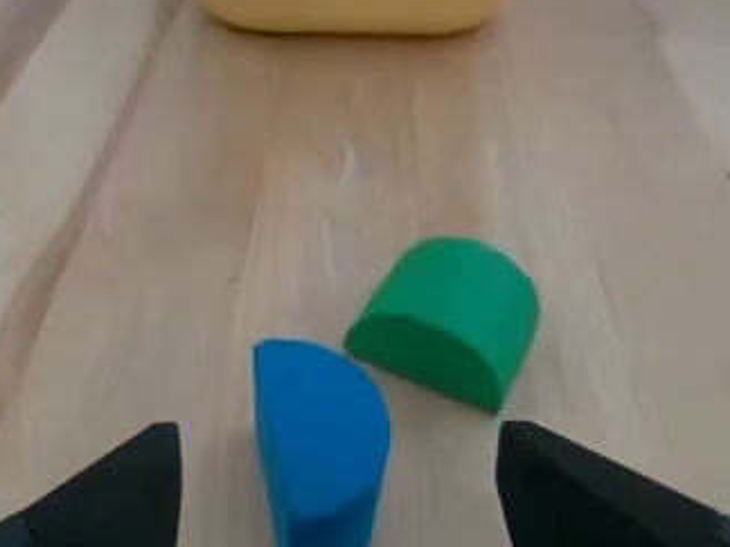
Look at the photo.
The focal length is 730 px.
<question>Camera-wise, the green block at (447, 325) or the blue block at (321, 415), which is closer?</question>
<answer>The blue block.</answer>
